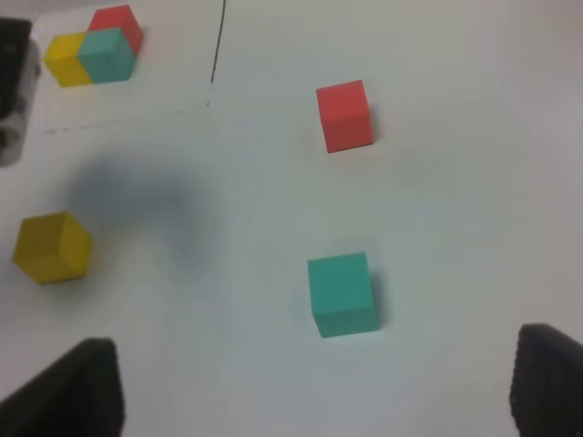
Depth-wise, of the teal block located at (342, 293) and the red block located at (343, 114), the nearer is the teal block.
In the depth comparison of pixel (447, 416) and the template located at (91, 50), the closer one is pixel (447, 416).
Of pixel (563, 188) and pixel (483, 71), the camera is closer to pixel (563, 188).
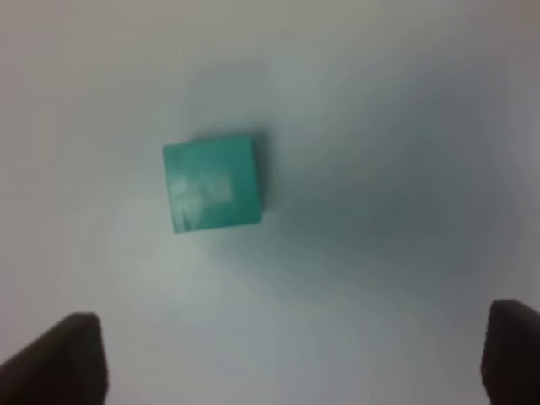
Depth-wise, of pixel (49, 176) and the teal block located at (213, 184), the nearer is the teal block located at (213, 184).
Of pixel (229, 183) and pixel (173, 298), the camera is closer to pixel (229, 183).
